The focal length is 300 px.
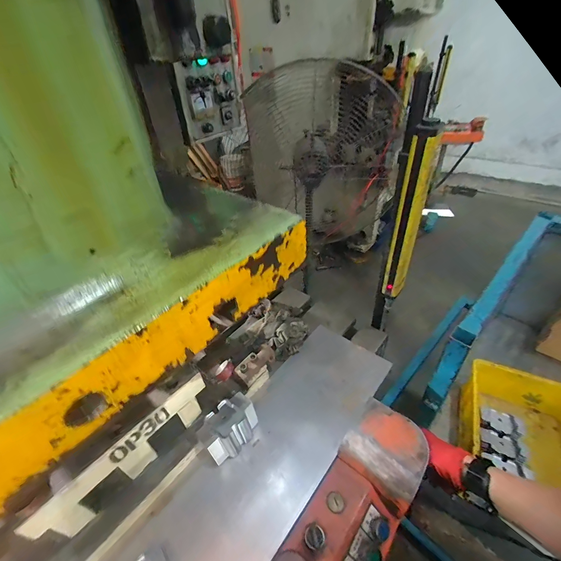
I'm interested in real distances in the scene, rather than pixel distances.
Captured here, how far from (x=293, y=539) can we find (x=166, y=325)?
417mm

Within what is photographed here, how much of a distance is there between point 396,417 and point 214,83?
0.92 meters

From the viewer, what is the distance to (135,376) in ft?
0.89

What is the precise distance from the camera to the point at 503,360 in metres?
1.02

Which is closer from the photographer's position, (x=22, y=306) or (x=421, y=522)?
(x=22, y=306)

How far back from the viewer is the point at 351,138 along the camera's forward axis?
2027mm

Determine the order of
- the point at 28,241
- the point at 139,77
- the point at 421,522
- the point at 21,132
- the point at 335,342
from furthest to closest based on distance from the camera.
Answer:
the point at 421,522 > the point at 335,342 > the point at 139,77 > the point at 28,241 > the point at 21,132

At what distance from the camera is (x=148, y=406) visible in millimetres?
490

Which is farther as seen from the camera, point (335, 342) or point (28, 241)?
point (335, 342)

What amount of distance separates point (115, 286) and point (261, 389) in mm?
433

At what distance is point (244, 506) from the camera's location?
19.32 inches

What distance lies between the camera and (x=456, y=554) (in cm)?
96.7

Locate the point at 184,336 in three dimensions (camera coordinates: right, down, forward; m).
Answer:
(-0.098, 0.057, 0.302)

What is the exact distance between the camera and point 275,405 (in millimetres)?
612

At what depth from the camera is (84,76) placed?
0.24 metres

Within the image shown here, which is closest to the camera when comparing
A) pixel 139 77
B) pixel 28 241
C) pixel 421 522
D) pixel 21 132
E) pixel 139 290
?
pixel 21 132

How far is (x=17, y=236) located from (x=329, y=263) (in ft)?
7.36

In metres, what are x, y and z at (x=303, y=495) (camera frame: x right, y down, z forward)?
(0.038, 0.360, 0.496)

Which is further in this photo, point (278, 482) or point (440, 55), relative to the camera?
point (440, 55)

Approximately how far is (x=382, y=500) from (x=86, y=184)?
623 mm

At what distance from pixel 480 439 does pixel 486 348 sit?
18.58 inches

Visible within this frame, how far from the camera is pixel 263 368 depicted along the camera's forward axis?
0.63m

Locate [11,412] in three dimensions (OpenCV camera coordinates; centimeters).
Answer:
(-18.6, 9.1, 20.4)
